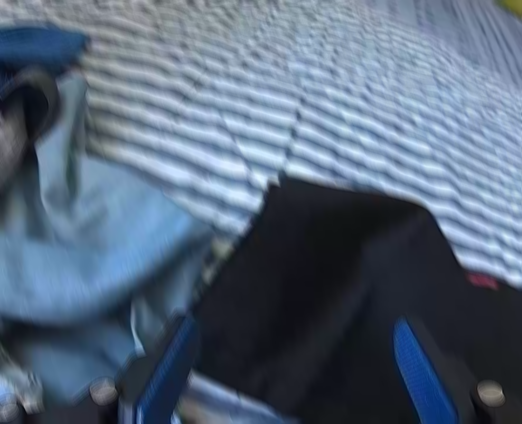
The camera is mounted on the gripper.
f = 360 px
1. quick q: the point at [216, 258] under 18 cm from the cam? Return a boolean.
false
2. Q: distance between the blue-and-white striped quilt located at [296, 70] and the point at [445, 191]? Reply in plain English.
The real-world distance between the blue-and-white striped quilt located at [296, 70] and the point at [445, 191] is approximately 20.6 cm.
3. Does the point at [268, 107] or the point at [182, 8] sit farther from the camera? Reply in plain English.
For the point at [268, 107] versus the point at [182, 8], the deeper object is the point at [182, 8].
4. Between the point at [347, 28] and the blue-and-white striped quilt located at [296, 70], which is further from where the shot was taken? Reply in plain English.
Seen from the camera, of the blue-and-white striped quilt located at [296, 70] and the point at [347, 28] the further one is the point at [347, 28].
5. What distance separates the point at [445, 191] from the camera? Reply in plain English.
The distance between the lens and the point at [445, 191] is 34.5 cm.
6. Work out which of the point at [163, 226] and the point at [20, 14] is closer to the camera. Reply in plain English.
Of the two, the point at [163, 226] and the point at [20, 14], the one nearest the camera is the point at [163, 226].
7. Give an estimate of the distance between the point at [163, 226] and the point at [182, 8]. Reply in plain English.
The distance separating the point at [163, 226] and the point at [182, 8] is roughly 30.8 cm.
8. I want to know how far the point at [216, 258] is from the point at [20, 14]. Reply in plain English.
The direct distance between the point at [216, 258] and the point at [20, 14] works out to 40.7 cm.
